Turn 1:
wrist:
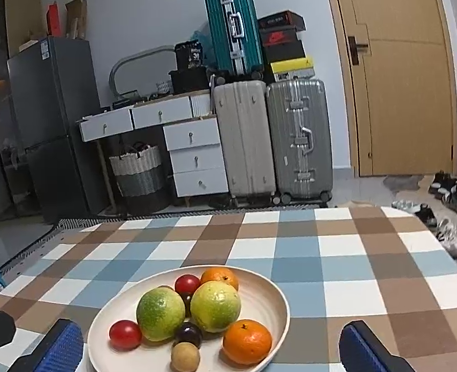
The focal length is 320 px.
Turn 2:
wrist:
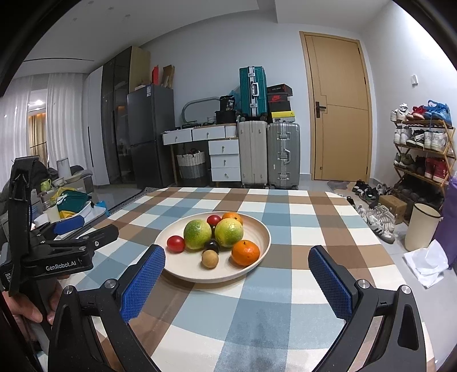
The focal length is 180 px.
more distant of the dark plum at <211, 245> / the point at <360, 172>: the point at <360, 172>
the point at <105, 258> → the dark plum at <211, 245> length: 22 centimeters
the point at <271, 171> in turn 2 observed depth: 184 centimeters
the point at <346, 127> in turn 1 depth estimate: 218 centimeters
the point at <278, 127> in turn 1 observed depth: 180 centimeters
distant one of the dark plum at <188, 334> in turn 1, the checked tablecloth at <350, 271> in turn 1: the checked tablecloth
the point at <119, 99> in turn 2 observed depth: 197 centimeters
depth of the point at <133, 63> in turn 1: 226 centimeters
